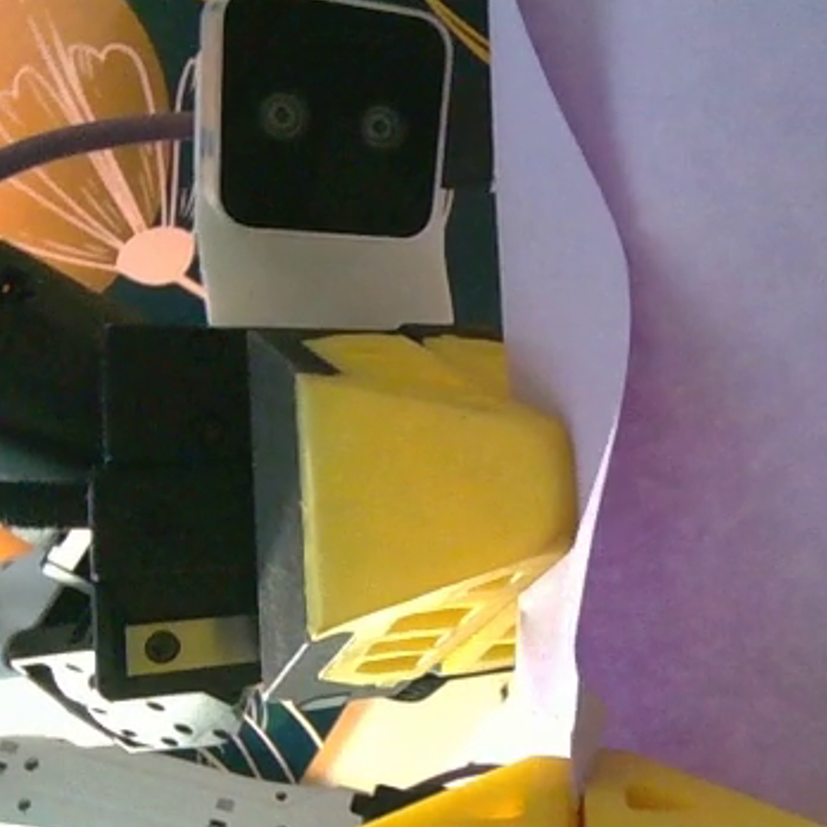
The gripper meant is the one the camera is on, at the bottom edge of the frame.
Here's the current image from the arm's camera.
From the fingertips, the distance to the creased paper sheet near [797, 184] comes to 6 centimetres.
